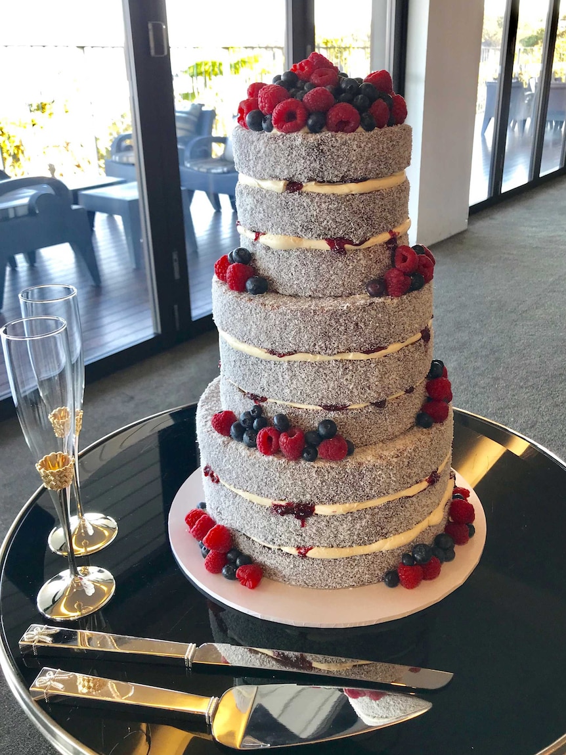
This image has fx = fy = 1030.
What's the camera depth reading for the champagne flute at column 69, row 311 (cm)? 95.1 cm
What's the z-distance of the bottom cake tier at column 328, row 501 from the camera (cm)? 88.6 cm
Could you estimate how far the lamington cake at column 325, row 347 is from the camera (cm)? 85.8 cm
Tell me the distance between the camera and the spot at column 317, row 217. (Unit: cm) 84.8 cm
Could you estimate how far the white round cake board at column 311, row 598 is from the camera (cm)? 90.1 cm
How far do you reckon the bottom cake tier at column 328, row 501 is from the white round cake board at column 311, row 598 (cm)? 8.9 cm
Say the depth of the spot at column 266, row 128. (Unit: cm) 85.0 cm
